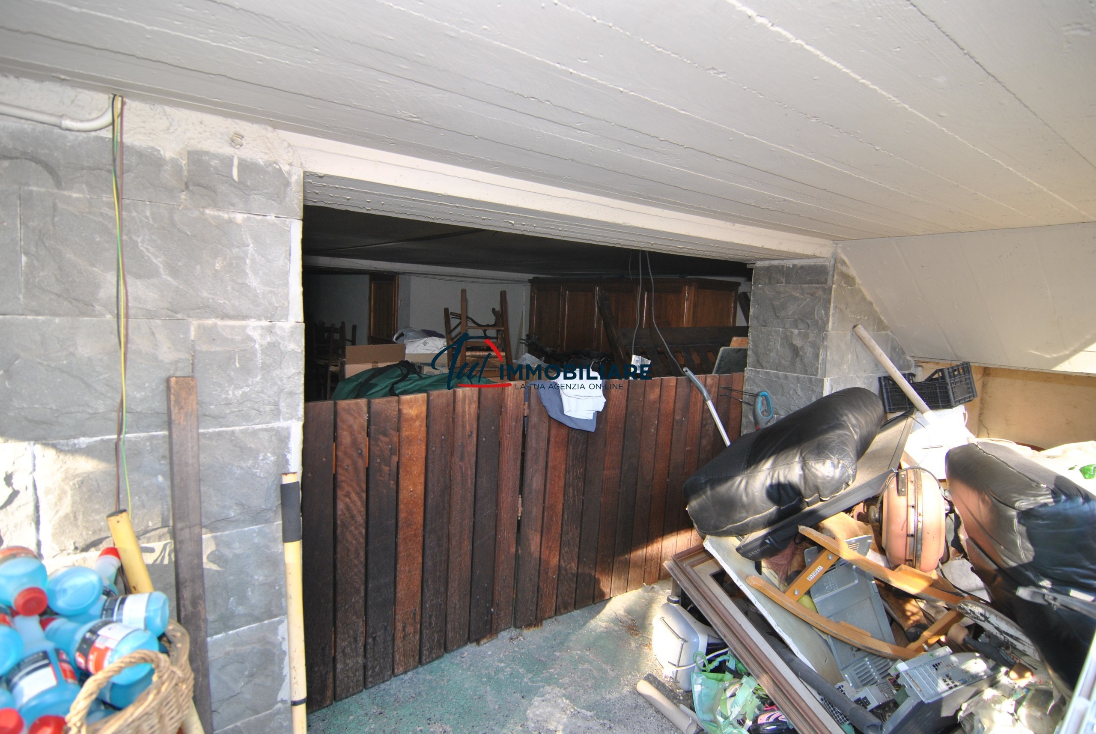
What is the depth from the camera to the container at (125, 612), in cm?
112.9
